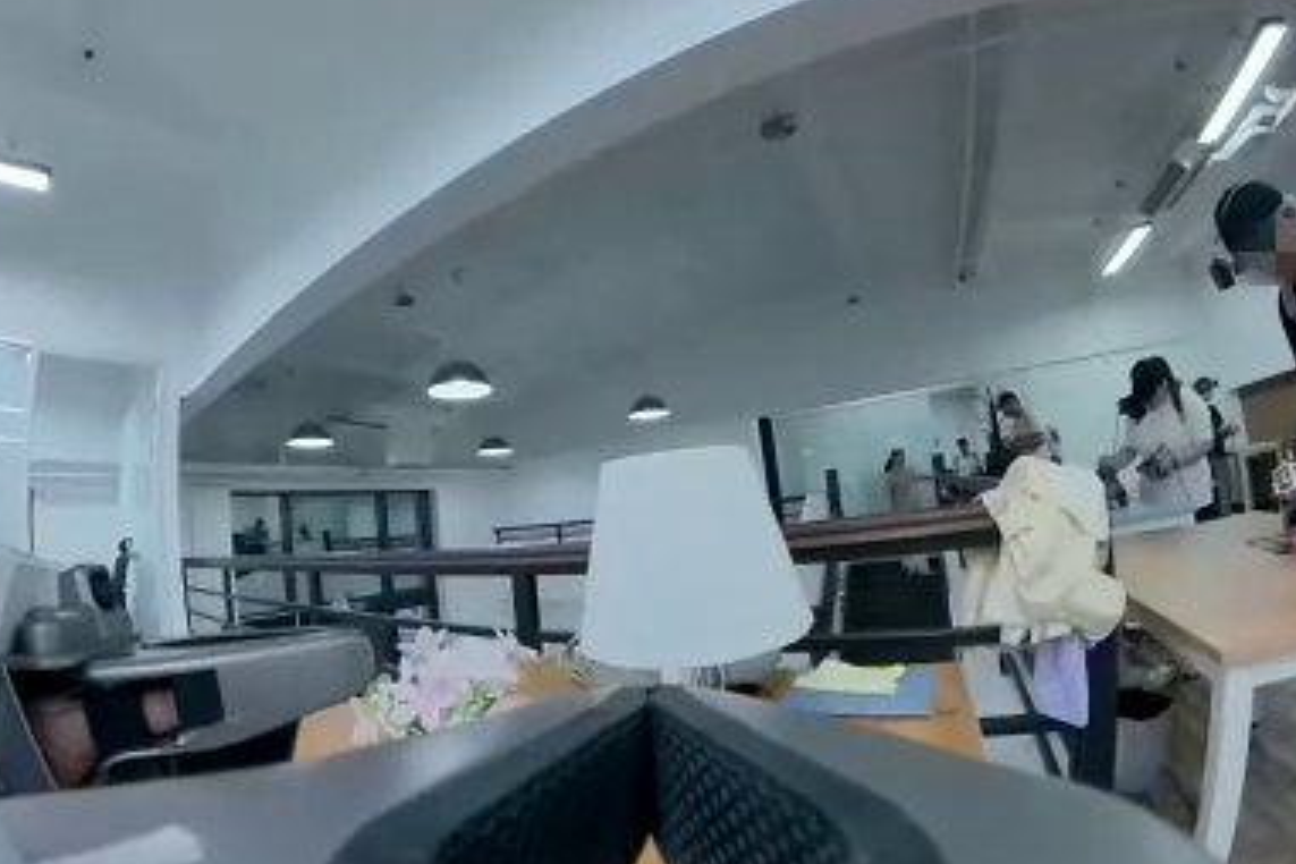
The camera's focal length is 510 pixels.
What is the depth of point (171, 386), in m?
2.726
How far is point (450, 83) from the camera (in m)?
1.515
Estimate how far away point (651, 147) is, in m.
2.852
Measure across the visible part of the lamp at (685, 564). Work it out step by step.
True span ≈ 17.0 cm
Edge pixels: (590, 564), (794, 564)
Apparent span = 794 - 590 = 204 px
